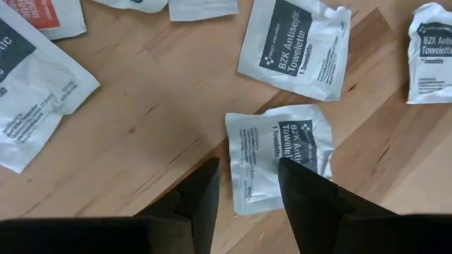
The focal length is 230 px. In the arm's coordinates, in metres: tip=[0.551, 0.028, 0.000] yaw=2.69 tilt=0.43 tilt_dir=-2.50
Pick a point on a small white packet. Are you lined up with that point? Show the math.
Small white packet: pixel (279, 152)
Where the gripper would land: (249, 164)
Error right in the picture ≈ 0.015 m
Error up in the picture ≈ 0.006 m
Picture right, in the arm's axes = (cos(yaw), sin(yaw)) = (cos(2.69), sin(2.69)) = (-0.900, 0.436)
Picture up, in the arm's axes = (-sin(yaw), cos(yaw)) = (-0.436, -0.900)
Move = error right * picture right + error up * picture up = 0.015 * (-0.900, 0.436) + 0.006 * (-0.436, -0.900) = (-0.016, 0.001) m
New position = tip + move = (0.551, 0.028) + (-0.016, 0.001) = (0.535, 0.029) m
Distance to move = sqrt((-0.016)^2 + 0.001^2) = 0.016 m
Lined up (within 0.02 m)? 0.016 < 0.02, so yes
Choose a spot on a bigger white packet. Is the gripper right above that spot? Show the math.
Bigger white packet: pixel (32, 99)
Where the gripper would land: (249, 164)
Error right in the picture ≈ -0.094 m
Error up in the picture ≈ 0.030 m
Picture right, in the arm's axes = (cos(yaw), sin(yaw)) = (cos(2.69), sin(2.69)) = (-0.900, 0.436)
Picture up, in the arm's axes = (-sin(yaw), cos(yaw)) = (-0.436, -0.900)
Move = error right * picture right + error up * picture up = -0.094 * (-0.900, 0.436) + 0.030 * (-0.436, -0.900) = (0.072, -0.068) m
New position = tip + move = (0.551, 0.028) + (0.072, -0.068) = (0.623, -0.040) m
Distance to move = sqrt(0.072^2 + (-0.068)^2) = 0.099 m
Lined up (within 0.02 m)? 0.099 >= 0.02, so no
